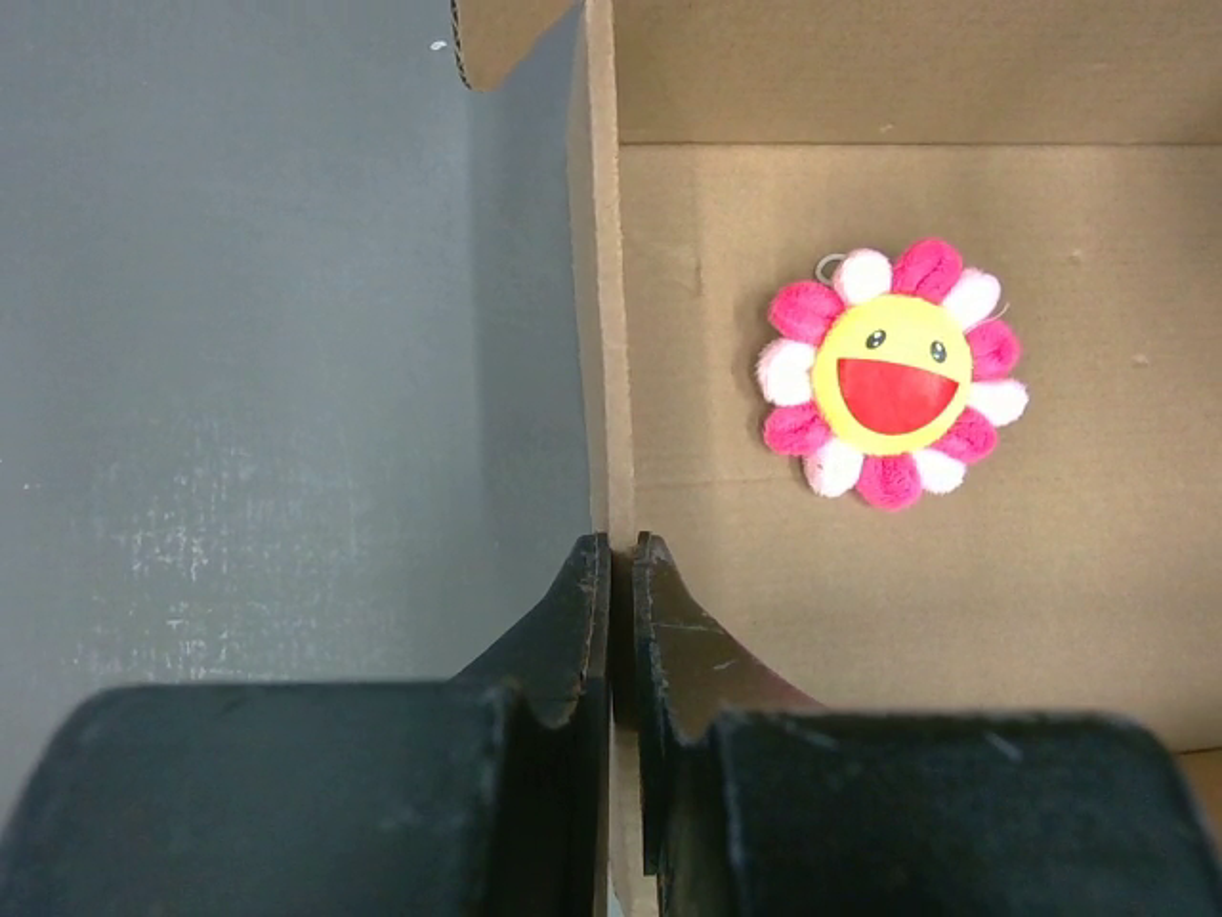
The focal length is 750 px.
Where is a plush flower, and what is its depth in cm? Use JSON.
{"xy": [888, 373], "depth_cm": 18.9}
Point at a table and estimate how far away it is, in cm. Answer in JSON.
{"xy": [230, 383], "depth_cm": 18.5}
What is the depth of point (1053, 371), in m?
0.21
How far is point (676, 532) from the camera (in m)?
0.20
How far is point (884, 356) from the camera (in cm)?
18.9
